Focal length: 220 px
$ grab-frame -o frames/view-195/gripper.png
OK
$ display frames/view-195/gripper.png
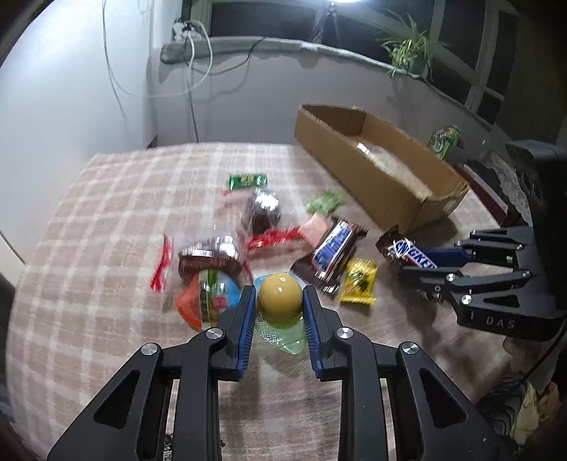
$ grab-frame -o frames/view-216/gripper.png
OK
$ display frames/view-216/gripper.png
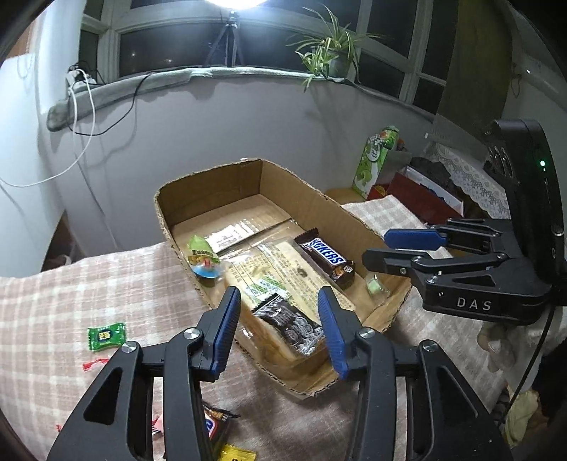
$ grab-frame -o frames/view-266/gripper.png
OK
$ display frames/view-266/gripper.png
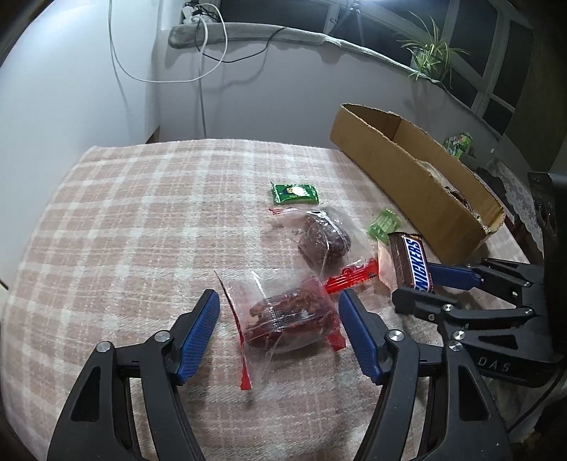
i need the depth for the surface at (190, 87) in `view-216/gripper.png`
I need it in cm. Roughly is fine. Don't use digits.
Forty-one centimetres

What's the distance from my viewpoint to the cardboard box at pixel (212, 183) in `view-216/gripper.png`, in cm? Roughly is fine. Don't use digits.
Twenty-seven centimetres

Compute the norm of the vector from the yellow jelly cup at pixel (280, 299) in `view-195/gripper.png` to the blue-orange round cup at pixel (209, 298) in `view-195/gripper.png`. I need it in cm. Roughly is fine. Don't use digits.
Five centimetres

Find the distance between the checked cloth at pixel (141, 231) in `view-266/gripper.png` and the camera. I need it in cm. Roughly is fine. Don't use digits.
Fifteen centimetres

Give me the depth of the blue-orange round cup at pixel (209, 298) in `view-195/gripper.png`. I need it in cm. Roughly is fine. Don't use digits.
Thirteen centimetres

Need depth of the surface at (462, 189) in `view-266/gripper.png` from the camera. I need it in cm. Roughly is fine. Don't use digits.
Twenty-five centimetres

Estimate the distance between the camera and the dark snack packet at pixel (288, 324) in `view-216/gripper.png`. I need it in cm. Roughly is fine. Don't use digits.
Fourteen centimetres

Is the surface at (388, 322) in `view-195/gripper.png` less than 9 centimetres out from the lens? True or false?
False

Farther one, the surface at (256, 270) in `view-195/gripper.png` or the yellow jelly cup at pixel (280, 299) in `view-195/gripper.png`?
The surface at (256, 270) in `view-195/gripper.png`

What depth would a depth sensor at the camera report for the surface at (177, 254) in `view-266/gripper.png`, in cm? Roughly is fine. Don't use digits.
Fourteen centimetres

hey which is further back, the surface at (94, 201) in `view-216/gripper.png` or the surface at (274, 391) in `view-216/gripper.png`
The surface at (94, 201) in `view-216/gripper.png`

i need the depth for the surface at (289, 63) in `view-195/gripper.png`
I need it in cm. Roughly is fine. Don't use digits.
Fifty-one centimetres

